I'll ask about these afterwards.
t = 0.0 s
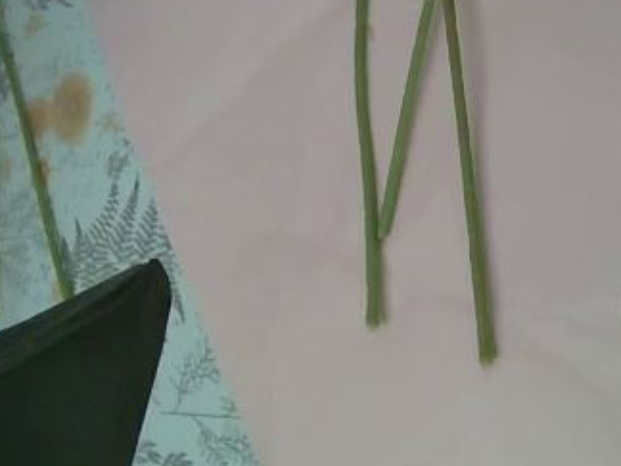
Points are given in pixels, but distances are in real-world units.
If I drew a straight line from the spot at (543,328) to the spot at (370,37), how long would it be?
15.7 cm or so.
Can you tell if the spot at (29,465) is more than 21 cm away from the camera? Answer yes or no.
No
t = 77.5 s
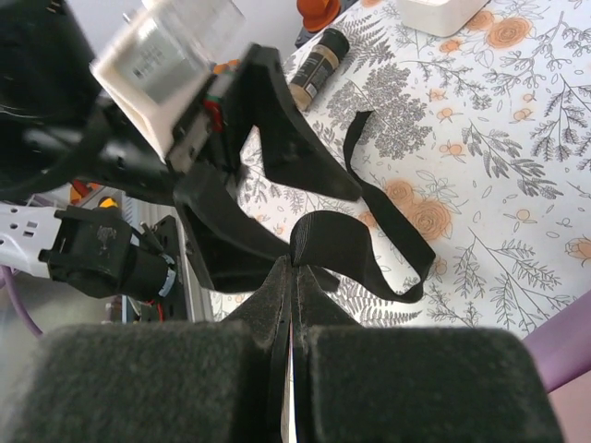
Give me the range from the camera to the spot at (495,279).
I'd estimate 28.2 cm.
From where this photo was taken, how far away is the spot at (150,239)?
Around 50.6 cm.
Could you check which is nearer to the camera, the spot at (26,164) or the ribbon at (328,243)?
That would be the ribbon at (328,243).
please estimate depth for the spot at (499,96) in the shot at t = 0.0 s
About 31.1 cm.
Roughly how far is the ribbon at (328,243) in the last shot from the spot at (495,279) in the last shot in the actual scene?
Close to 20.0 cm.
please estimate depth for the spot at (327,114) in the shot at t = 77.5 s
Roughly 46.2 cm from the viewpoint.
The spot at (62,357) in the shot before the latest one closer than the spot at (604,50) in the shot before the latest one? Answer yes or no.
Yes
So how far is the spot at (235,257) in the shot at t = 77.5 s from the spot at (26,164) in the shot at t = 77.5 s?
Roughly 11.7 cm in a straight line.
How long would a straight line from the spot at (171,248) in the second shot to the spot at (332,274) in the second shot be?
Close to 33.2 cm.
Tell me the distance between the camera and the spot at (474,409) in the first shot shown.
The depth is 32.2 cm.
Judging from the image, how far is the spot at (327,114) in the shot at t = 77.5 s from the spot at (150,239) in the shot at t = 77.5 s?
roughly 29.6 cm
